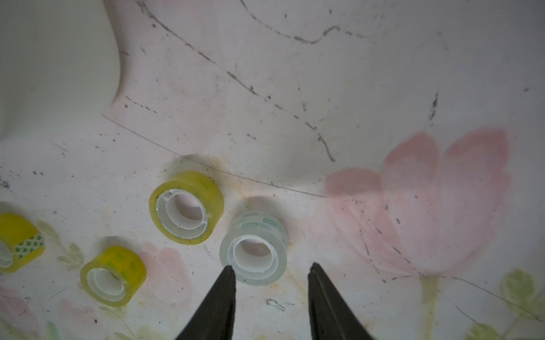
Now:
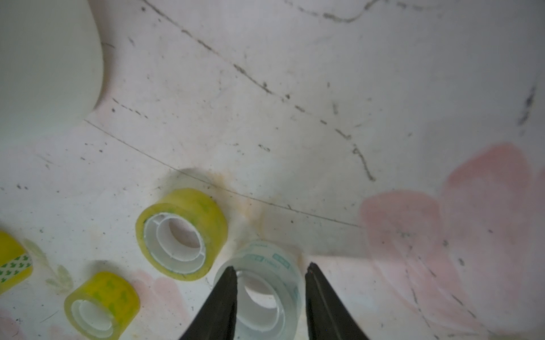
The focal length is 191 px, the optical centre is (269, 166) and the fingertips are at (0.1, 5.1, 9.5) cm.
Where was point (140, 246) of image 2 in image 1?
[152, 218]
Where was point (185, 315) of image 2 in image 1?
[186, 280]
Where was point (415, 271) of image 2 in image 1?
[366, 230]
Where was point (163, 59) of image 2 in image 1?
[170, 66]
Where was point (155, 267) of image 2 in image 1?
[165, 234]
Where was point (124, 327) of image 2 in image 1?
[134, 291]
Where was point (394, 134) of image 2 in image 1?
[347, 126]
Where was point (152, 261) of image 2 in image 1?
[162, 230]
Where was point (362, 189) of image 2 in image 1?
[326, 168]
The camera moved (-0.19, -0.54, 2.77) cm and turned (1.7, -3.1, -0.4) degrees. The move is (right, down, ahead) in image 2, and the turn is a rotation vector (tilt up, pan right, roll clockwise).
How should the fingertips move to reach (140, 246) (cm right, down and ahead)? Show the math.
Same point in image 1: (152, 218)
Lens distortion: small
Corrected for the turn = (152, 218) rotated by (-1.7, 3.1, 0.4) degrees = (165, 222)
Disparity in x = 165 - 140 = 25 px
Pixels from centre = 165 - 269 = -104 px
Depth = (focal length · move right - pixels from centre · move ahead) / disparity = (191 · (-0.19) - (-104) · 2.77) / 25 = (-36.29 - (-288.08)) / 25 = 251.79 / 25 = 10.1 cm
Right of the camera ≈ -6.8 cm
Down from the camera ≈ 4.0 cm
Offset = (right, down, depth) - fingertips = (-6.8, 4.0, 10.1) - (0.1, 5.1, 9.5) = (-6.9, -1.1, 0.6) cm
Between the fingers? no
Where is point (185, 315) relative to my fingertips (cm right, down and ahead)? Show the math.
Same point in image 1: (186, 280)
Lens distortion: small
Corrected for the turn = (186, 280) rotated by (-1.7, 3.1, 0.4) degrees = (196, 285)
Disparity in y = 285 - 315 = -30 px
Pixels from centre = 285 - 166 = 119 px
Depth = (focal length · move down - pixels from centre · move ahead) / disparity = (191 · (-0.54) - 119 · 2.77) / (-30) = (-103.14 - 329.63) / (-30) = -432.77 / (-30) = 14.4 cm
Right of the camera ≈ -6.4 cm
Down from the camera ≈ 10.5 cm
Offset = (right, down, depth) - fingertips = (-6.4, 10.5, 14.4) - (0.1, 5.1, 9.5) = (-6.5, 5.4, 4.9) cm
Between the fingers? no
